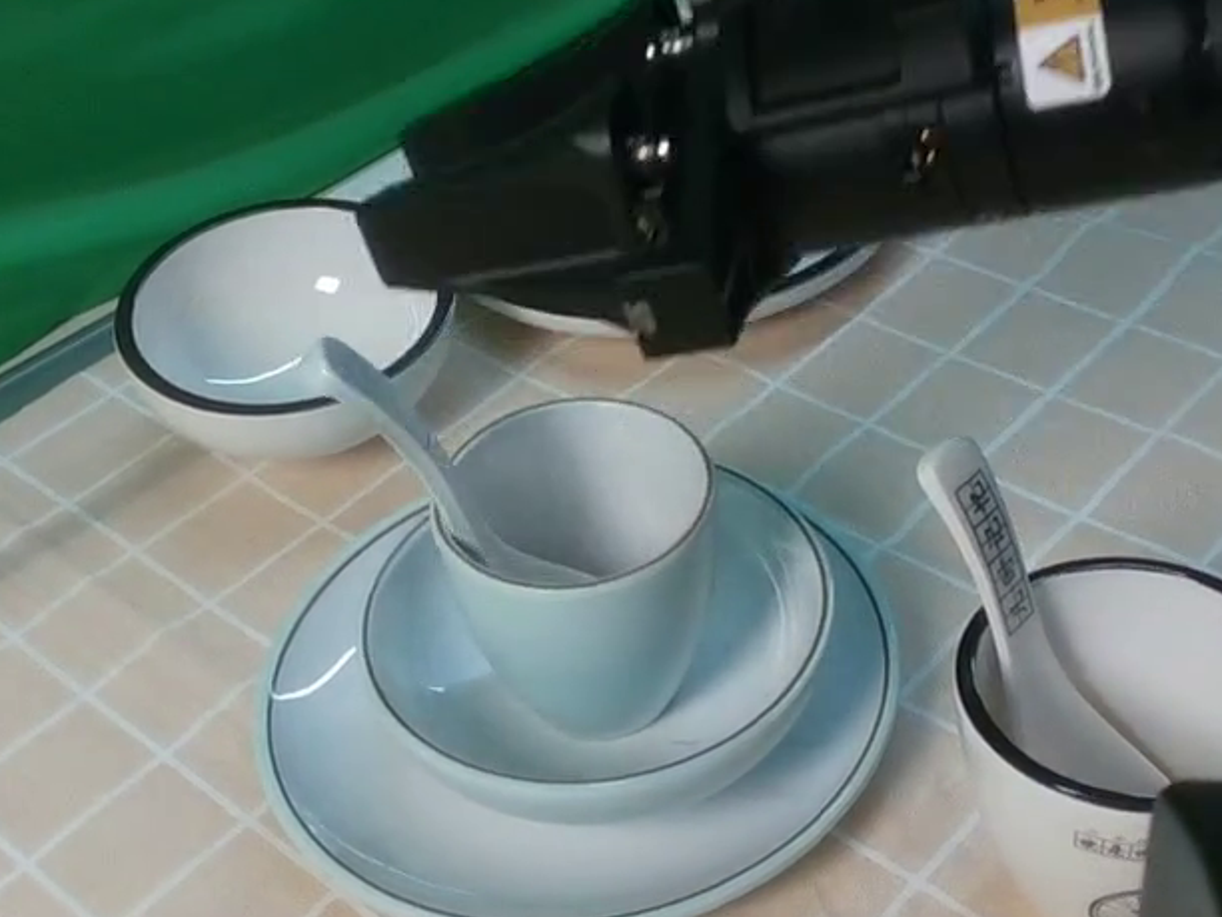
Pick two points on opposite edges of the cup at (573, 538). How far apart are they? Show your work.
Real size ≈ 9.0 cm
Edge pixels: (565, 731), (579, 400)
Size in the image = √((579 − 565)² + (731 − 400)²) = 331 px
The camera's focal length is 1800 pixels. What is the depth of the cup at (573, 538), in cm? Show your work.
Distance = focal length × real size ÷ size in the image = 1800 × 9.0 ÷ 331 = 48.9 cm
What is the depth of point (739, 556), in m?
0.509
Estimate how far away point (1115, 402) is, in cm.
60.1
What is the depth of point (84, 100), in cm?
68.3
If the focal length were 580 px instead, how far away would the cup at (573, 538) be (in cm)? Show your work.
Distance = focal length × real size ÷ size in the image = 580 × 9.0 ÷ 331 = 15.8 cm
